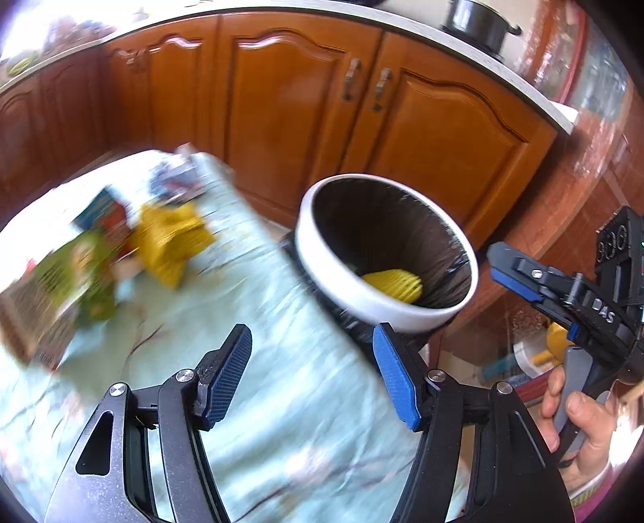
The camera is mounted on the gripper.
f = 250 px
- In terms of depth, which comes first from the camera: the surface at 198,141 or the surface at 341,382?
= surface at 341,382
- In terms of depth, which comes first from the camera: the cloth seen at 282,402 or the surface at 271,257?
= cloth seen at 282,402
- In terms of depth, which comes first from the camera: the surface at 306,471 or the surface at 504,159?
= surface at 306,471
